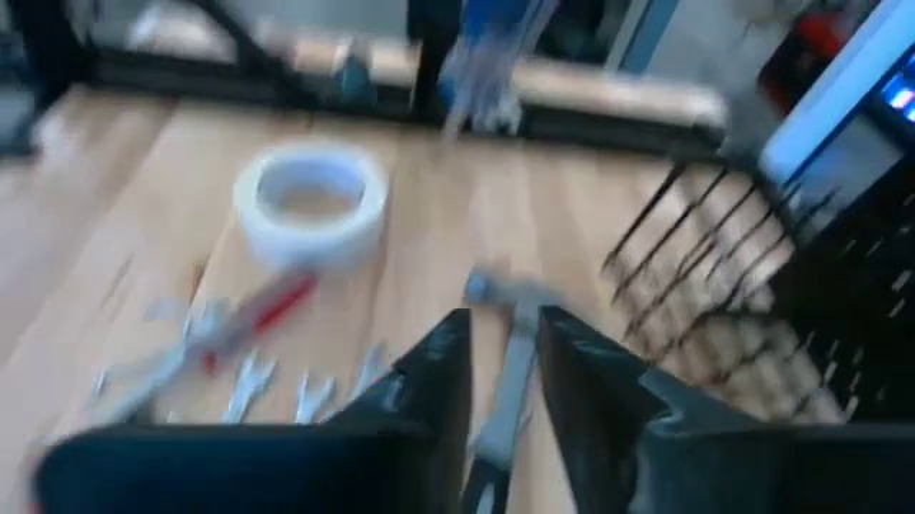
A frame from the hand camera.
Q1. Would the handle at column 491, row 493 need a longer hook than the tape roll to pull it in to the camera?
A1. no

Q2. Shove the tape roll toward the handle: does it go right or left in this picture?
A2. right

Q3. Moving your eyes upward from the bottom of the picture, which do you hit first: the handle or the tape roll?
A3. the handle

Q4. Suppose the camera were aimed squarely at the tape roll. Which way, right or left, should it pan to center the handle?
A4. right

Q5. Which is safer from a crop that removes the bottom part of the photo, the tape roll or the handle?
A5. the tape roll

